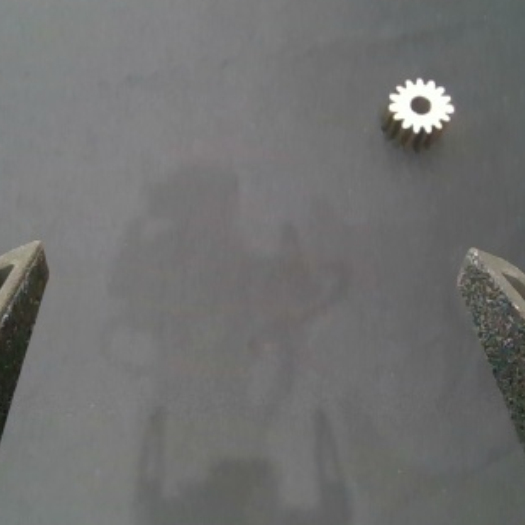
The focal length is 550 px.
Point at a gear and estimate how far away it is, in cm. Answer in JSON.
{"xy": [420, 109], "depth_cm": 38.3}
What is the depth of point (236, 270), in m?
0.375
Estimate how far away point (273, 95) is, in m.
0.409
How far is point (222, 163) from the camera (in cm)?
39.7
